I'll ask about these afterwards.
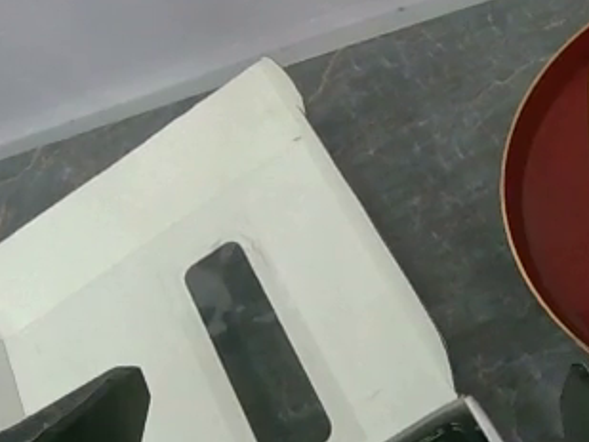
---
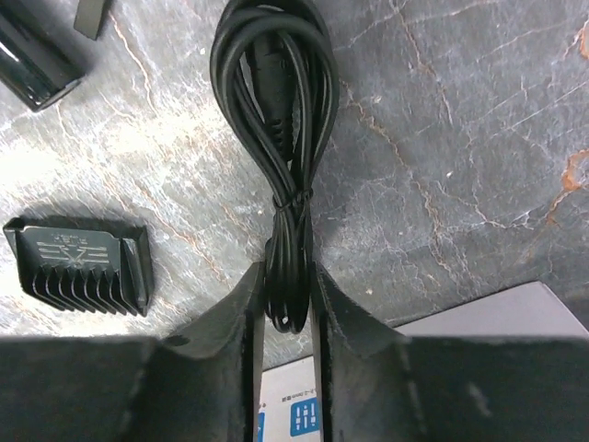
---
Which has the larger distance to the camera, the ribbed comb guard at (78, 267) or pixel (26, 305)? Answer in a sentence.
Of the ribbed comb guard at (78, 267) and pixel (26, 305), the more distant from the viewpoint is pixel (26, 305).

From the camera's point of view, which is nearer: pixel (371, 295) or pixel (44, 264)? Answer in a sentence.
Of pixel (371, 295) and pixel (44, 264), the shallower in depth is pixel (44, 264).

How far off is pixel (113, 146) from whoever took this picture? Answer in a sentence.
Pixel (113, 146) appears at a camera distance of 12.2 centimetres.

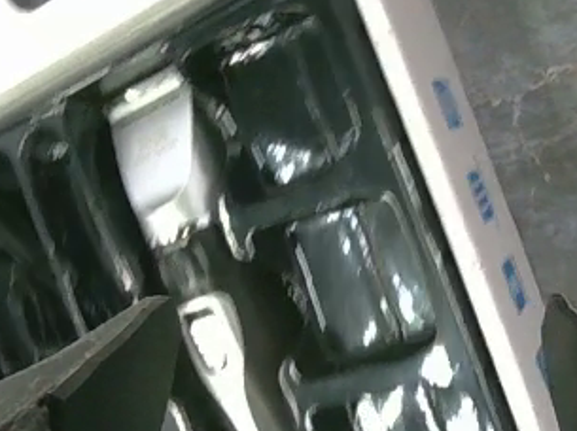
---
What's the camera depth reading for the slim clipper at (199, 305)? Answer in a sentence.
From the viewpoint of this photo, the slim clipper at (199, 305) is 25.8 centimetres away.

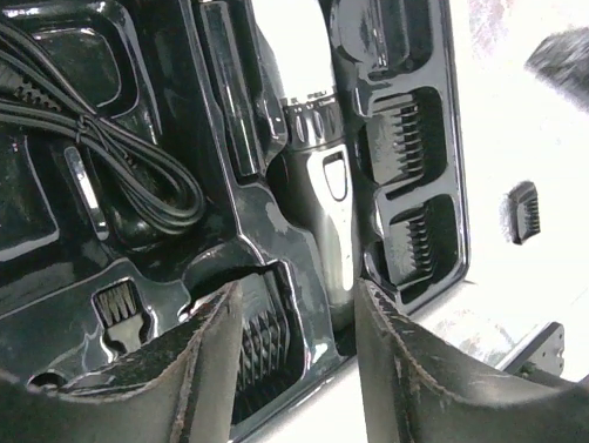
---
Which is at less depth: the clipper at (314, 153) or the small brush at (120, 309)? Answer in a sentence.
Of the clipper at (314, 153) and the small brush at (120, 309), the shallower in depth is the small brush.

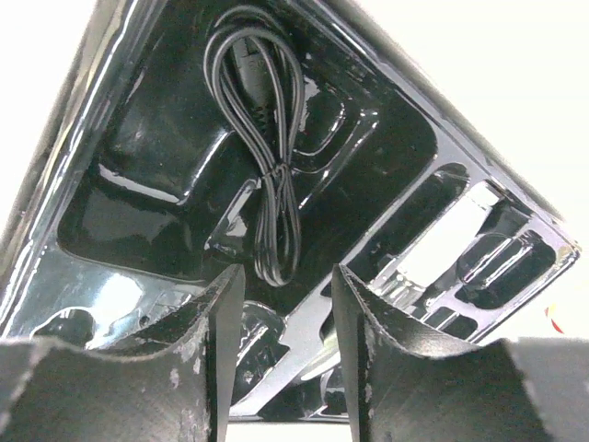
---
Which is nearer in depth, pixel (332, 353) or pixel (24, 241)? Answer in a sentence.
Between pixel (332, 353) and pixel (24, 241), the one closer to the camera is pixel (24, 241).

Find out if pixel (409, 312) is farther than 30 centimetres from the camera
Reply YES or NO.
NO

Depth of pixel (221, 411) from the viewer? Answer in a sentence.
Relative to the camera, pixel (221, 411) sits at a depth of 9.5 centimetres.

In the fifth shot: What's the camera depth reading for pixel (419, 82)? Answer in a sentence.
Measured from the camera, pixel (419, 82) is 11.4 centimetres away.

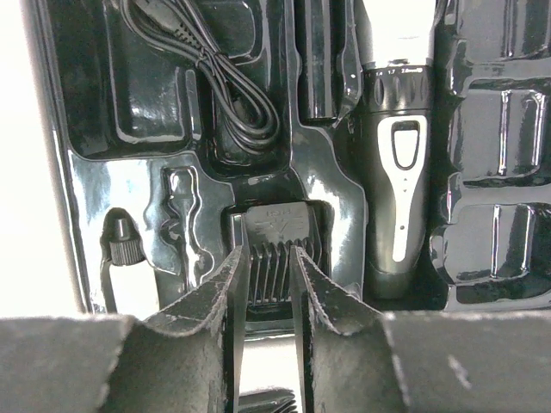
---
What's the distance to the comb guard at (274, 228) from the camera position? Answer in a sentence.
The comb guard at (274, 228) has a depth from the camera of 16.9 centimetres.

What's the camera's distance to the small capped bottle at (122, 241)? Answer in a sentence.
In camera coordinates, the small capped bottle at (122, 241) has a depth of 16.1 centimetres.

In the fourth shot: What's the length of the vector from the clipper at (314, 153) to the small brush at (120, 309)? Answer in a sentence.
The segment joining the clipper at (314, 153) and the small brush at (120, 309) has a length of 10.3 centimetres.

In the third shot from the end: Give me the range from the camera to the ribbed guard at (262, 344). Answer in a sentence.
The image puts the ribbed guard at (262, 344) at a depth of 20.2 centimetres.

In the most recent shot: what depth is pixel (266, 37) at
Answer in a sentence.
From where the picture was taken, pixel (266, 37) is about 17.8 centimetres away.

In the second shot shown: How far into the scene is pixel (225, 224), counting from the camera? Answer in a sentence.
Pixel (225, 224) is at a depth of 14.1 centimetres.

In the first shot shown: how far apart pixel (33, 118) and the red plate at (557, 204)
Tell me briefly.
Straight-line distance, pixel (33, 118) to the red plate at (557, 204): 50.5 centimetres.

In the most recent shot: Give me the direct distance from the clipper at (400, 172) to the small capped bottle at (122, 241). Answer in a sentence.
The segment joining the clipper at (400, 172) and the small capped bottle at (122, 241) has a length of 13.9 centimetres.

